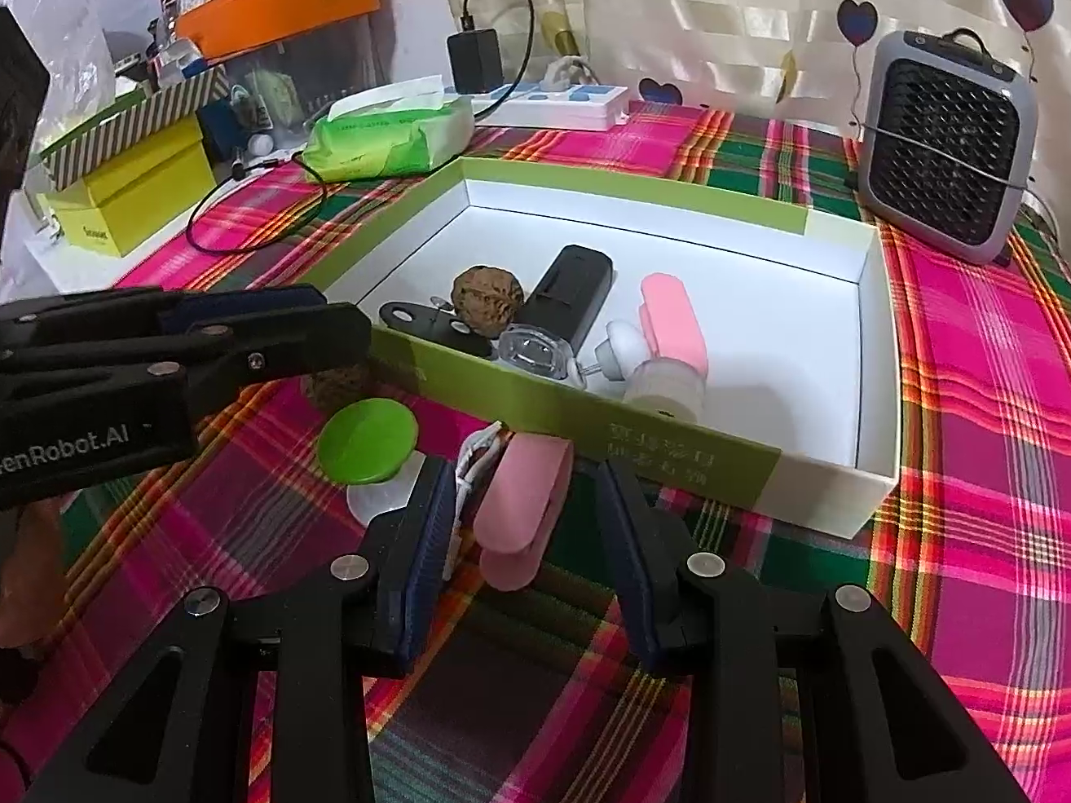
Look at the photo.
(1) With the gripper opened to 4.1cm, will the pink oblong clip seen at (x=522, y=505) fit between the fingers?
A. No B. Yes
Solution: B
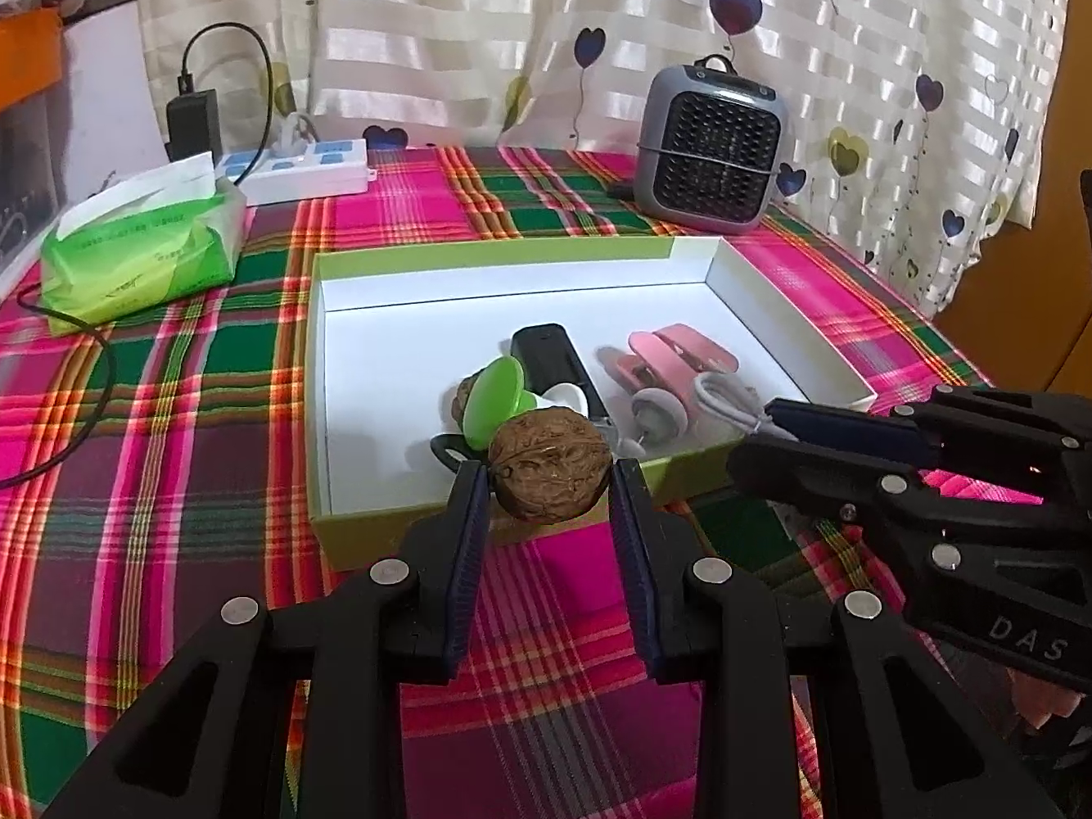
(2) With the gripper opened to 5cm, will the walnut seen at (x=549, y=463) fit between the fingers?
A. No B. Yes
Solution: B
